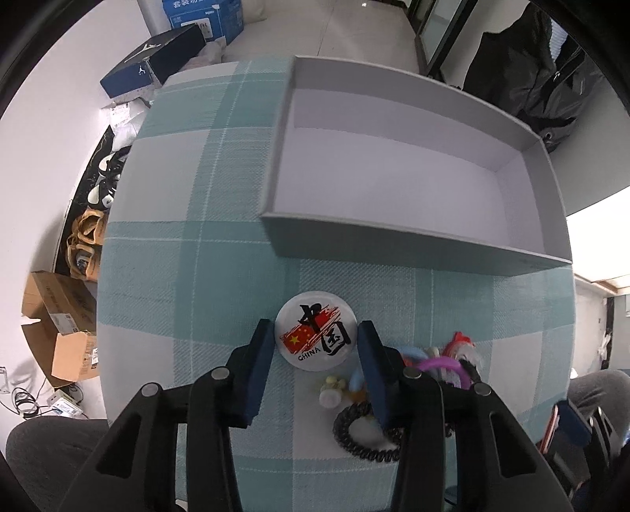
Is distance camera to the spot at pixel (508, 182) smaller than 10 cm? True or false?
False.

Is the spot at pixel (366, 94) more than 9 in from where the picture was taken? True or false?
False.

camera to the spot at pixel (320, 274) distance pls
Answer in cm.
14 cm.

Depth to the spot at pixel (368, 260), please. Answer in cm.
13 cm.

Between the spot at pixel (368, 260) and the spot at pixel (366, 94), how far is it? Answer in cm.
10 cm.

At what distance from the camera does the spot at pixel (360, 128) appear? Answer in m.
0.14 m.

